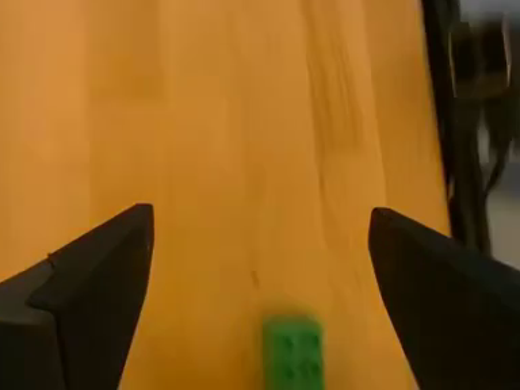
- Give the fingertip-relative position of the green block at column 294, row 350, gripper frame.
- Right by 0.032 meters, down by 0.149 meters and forward by 0.111 meters
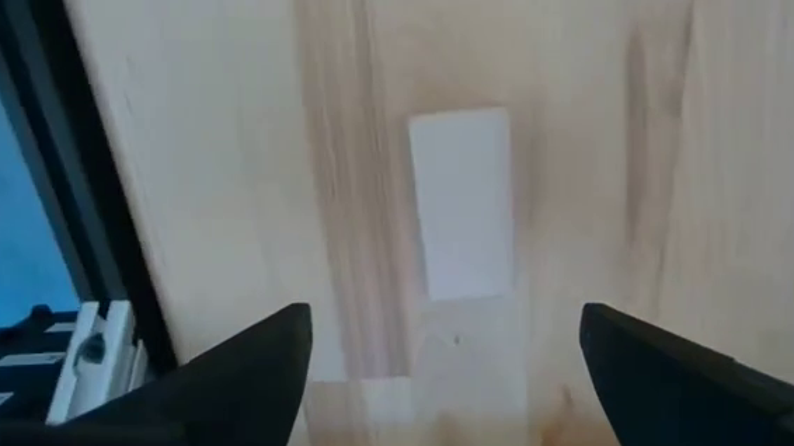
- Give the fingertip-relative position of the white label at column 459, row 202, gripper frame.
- Right by 0.005 meters, up by 0.015 meters and forward by 0.050 meters
